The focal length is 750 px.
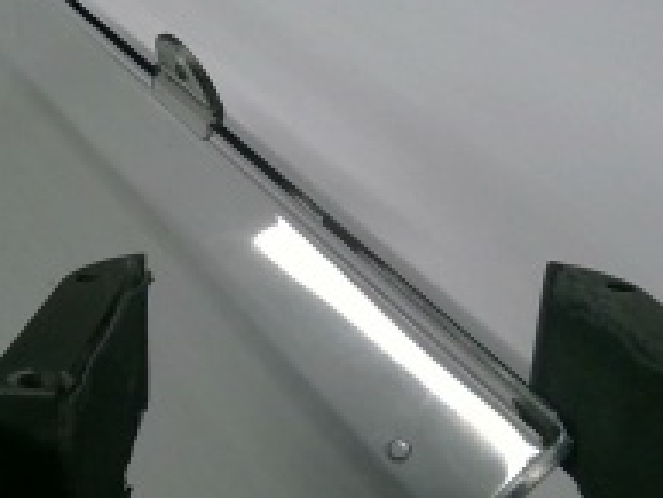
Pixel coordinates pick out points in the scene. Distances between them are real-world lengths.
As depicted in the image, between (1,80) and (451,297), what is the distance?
0.14 meters

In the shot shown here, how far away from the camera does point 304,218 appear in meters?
0.17

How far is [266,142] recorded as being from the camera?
182 mm

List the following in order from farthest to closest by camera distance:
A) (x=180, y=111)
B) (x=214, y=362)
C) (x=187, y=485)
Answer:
(x=180, y=111), (x=214, y=362), (x=187, y=485)

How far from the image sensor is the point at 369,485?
11.9 centimetres

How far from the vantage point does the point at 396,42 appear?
0.20 meters

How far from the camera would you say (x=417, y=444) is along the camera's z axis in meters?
0.12

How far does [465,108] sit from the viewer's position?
18.1 cm

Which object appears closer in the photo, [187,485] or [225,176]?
[187,485]

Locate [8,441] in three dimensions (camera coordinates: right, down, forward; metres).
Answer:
(-0.029, 0.018, 0.066)

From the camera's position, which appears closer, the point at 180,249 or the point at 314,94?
the point at 180,249

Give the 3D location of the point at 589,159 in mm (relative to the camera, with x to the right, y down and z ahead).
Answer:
(56, -20, 169)

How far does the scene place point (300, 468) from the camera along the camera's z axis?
124 millimetres

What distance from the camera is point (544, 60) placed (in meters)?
0.19

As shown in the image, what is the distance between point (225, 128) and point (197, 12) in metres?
0.05

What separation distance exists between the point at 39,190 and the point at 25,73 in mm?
45

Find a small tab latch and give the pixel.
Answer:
[187,77]

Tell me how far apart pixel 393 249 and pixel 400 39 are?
65 millimetres
